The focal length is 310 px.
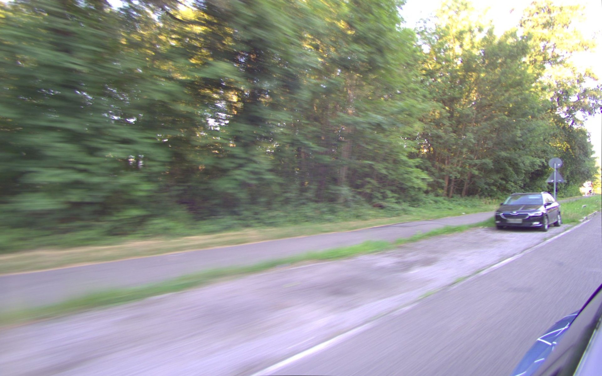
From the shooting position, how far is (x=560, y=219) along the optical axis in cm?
1309

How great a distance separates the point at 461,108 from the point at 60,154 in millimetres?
24204

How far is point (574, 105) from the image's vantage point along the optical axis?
2939 centimetres

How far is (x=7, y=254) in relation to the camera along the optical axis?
603 centimetres

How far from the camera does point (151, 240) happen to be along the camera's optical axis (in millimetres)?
7722

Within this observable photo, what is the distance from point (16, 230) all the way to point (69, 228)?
92 centimetres

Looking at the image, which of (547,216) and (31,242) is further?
(547,216)

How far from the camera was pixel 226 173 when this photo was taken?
9821 millimetres

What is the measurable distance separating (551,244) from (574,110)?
3635cm

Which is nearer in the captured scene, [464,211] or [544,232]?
[544,232]

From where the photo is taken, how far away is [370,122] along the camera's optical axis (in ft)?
37.7

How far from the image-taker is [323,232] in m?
10.2

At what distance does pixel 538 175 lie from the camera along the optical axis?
36285 mm

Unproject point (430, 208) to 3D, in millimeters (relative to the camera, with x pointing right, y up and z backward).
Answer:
(7719, -1360, -17916)

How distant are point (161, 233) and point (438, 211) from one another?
13.9 m

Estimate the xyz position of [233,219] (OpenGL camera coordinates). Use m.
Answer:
(-2.01, -1.06, -9.89)

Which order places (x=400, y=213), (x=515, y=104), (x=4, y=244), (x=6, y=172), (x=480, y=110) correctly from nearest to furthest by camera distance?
(x=4, y=244)
(x=6, y=172)
(x=400, y=213)
(x=515, y=104)
(x=480, y=110)

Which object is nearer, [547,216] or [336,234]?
[336,234]

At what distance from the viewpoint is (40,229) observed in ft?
22.8

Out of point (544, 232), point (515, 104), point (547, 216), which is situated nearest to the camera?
point (544, 232)

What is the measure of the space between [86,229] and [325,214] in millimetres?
7987

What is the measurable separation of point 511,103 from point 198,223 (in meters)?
27.3

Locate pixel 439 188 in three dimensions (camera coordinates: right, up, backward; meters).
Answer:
(11.37, -0.28, -24.93)
